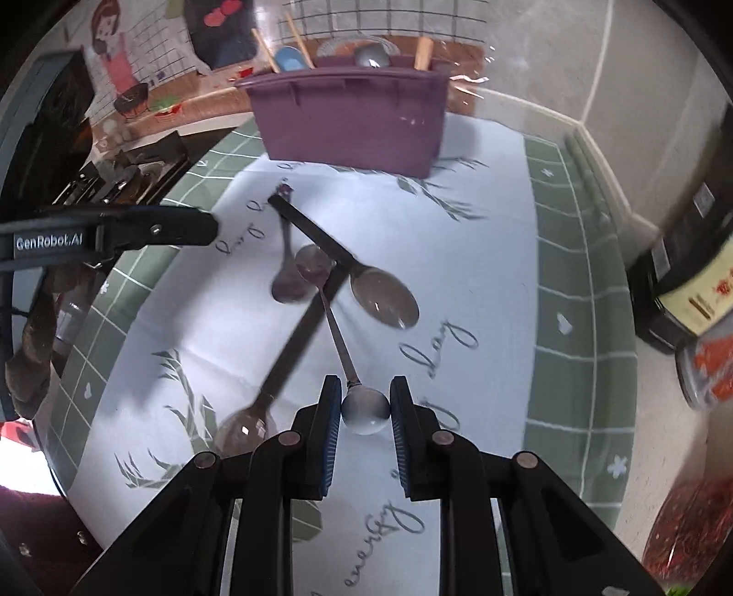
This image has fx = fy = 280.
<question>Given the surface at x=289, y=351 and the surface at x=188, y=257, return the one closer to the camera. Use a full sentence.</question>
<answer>When the surface at x=289, y=351 and the surface at x=188, y=257 are compared by distance to the camera, the closer is the surface at x=289, y=351.</answer>
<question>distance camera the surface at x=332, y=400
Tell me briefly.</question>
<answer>The surface at x=332, y=400 sits 0.099 m from the camera.</answer>
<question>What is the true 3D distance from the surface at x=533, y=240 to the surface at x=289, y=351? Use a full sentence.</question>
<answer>The segment joining the surface at x=533, y=240 and the surface at x=289, y=351 has a length of 0.200 m.</answer>
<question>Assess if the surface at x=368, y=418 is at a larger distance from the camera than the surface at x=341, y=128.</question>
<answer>No.</answer>
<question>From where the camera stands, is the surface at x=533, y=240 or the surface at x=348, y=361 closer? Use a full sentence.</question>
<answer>Between the surface at x=533, y=240 and the surface at x=348, y=361, the one closer to the camera is the surface at x=348, y=361.</answer>
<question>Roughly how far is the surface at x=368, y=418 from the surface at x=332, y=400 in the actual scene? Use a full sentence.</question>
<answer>The real-world distance between the surface at x=368, y=418 and the surface at x=332, y=400 is approximately 0.020 m.</answer>
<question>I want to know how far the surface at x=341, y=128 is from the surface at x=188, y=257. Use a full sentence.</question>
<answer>The vector from the surface at x=341, y=128 to the surface at x=188, y=257 has a length of 0.176 m.</answer>
